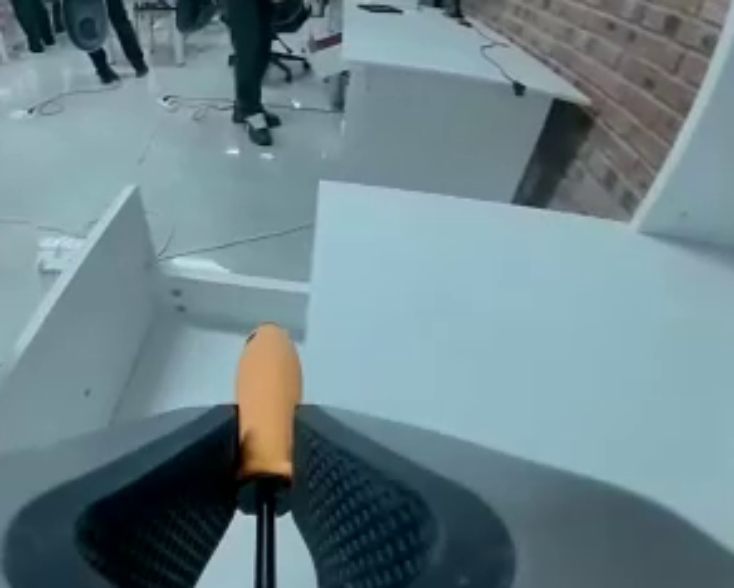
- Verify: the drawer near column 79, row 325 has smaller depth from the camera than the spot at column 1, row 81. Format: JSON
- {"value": true}
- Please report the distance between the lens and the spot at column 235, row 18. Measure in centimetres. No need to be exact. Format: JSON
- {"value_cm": 141}
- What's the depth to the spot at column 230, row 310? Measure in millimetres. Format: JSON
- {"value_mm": 440}
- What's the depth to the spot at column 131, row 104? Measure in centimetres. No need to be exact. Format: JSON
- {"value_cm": 194}
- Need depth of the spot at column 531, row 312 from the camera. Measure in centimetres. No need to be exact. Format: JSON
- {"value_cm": 30}
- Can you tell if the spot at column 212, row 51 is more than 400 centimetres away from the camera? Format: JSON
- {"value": false}
